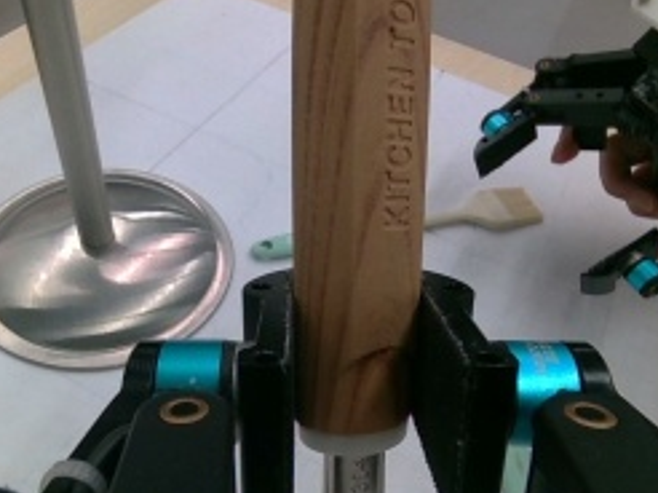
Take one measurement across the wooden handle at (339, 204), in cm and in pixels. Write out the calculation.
True size ≈ 2.0 cm
Opposite edges: (295, 204), (423, 204)
Size in the image = 423 - 295 = 128 px
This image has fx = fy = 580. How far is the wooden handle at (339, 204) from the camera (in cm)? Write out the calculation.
Distance from the camera = focal length · true size / size in the image = 580 · 2.0 / 128 = 9.1 cm
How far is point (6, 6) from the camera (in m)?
1.680
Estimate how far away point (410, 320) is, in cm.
9.5
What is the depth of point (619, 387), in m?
0.325
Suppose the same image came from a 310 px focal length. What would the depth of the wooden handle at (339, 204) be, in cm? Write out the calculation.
Distance from the camera = focal length · true size / size in the image = 310 · 2.0 / 128 = 4.8 cm
